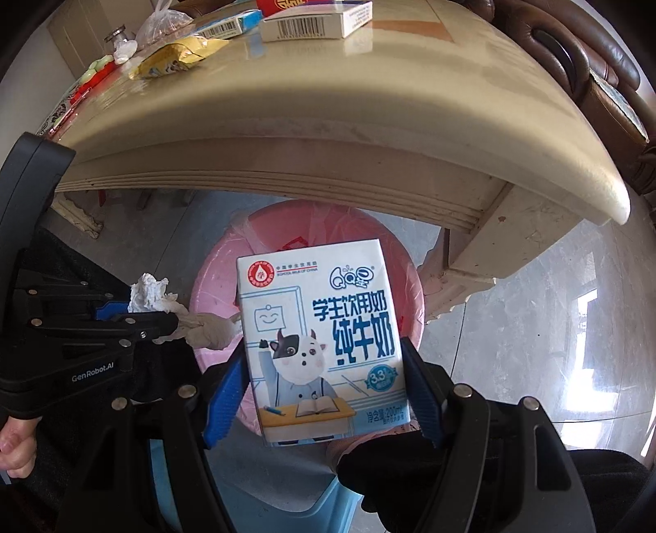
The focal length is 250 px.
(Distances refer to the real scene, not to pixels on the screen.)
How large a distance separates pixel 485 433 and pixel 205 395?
0.089 metres

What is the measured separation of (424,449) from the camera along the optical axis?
0.236 meters

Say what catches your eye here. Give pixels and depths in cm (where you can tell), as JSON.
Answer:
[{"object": "plastic bag", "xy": [163, 24]}, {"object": "table leg", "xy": [471, 262], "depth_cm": 20.2}, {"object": "cream table", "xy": [349, 122], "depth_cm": 9.6}, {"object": "yellow packet", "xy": [176, 57]}]

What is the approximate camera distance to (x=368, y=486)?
0.768ft

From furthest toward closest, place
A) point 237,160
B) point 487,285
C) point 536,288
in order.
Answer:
point 536,288 → point 487,285 → point 237,160

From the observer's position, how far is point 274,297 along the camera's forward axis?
0.098 meters

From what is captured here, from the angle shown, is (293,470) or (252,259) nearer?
(252,259)

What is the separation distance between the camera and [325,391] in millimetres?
92

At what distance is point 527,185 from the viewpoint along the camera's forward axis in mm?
89

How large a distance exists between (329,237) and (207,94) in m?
0.245

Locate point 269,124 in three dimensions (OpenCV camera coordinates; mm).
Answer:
(-27, -76, 106)

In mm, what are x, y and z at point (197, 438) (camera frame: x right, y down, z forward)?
(-36, 46, 54)

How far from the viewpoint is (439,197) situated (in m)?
0.151

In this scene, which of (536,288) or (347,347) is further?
(536,288)

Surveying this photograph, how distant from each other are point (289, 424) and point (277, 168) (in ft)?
0.533

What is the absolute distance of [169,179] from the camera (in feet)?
0.691

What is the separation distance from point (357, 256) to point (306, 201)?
0.204m

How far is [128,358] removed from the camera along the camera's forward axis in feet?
0.311
